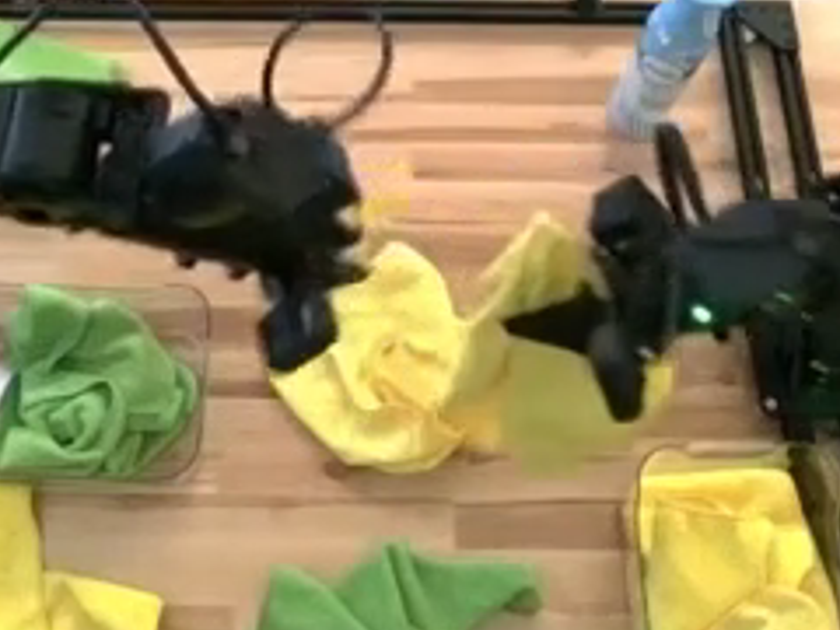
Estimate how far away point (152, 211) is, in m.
0.626
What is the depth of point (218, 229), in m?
0.657
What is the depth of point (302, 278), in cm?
68.2
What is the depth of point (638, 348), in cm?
67.0
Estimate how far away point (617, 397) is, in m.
0.673
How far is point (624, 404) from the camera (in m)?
0.674
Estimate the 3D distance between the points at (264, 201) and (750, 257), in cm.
27.3
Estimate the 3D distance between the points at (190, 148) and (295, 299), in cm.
13.8
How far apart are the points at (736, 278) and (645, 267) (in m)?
0.068
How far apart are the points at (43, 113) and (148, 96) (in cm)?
5.9
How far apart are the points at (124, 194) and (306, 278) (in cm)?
14.0
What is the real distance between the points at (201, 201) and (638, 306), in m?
0.306
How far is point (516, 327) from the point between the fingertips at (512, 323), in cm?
0.7
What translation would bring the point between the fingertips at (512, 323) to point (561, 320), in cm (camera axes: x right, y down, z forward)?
2.7, -0.6, -3.2
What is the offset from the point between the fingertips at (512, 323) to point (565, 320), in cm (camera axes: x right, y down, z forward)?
2.9, -0.6, -3.3
